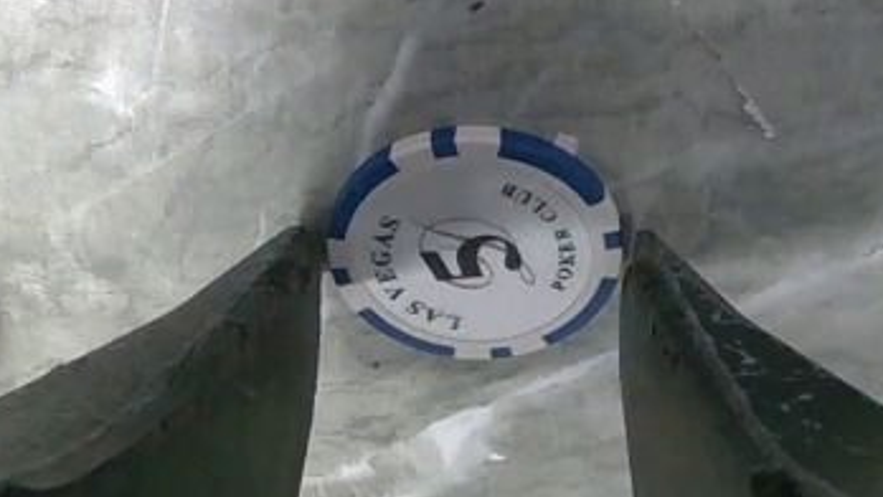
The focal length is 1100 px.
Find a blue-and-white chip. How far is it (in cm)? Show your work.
Pixel: (475, 219)
Opposite edges: (331, 242), (622, 242)
Apparent size = 622 - 331 = 291 px
Actual size: about 3.9 cm
Distance = focal length * actual size / apparent size = 1100 * 3.9 / 291 = 14.7 cm
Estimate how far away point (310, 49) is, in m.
0.133
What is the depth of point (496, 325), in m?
0.155
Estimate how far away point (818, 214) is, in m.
0.148
